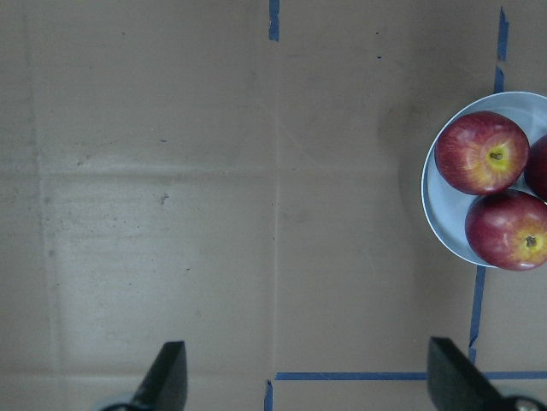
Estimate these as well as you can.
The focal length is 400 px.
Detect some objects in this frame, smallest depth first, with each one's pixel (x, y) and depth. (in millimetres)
1. red apple: [479, 152]; 352 mm
2. red apple: [508, 229]; 370 mm
3. blue tape: [275, 33]; 397 mm
4. blue tape: [503, 28]; 400 mm
5. blue tape: [499, 75]; 408 mm
6. white bowl: [445, 207]; 420 mm
7. blue tape: [480, 271]; 441 mm
8. blue tape: [381, 376]; 459 mm
9. blue tape: [519, 375]; 463 mm

